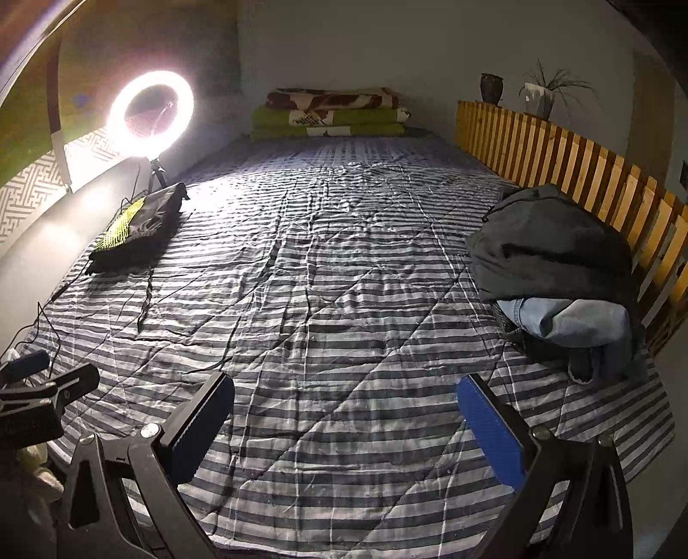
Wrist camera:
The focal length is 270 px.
From the viewpoint of this photo, the surface at 472,294 is 356 millimetres away.
Going straight from the surface at 330,354 to the surface at 310,433 covers 97 millimetres.
The range from the camera to the surface at 380,232 is 494 millimetres.
Depth-wise, the surface at 310,433 exceeds the surface at 369,477 by 34 millimetres.
The surface at 330,354 sits 298 millimetres from the camera.
distance from the surface at 454,481 to the surface at 369,477 is roughly 79 millimetres
The scene depth at the surface at 541,382 is 241 millimetres.
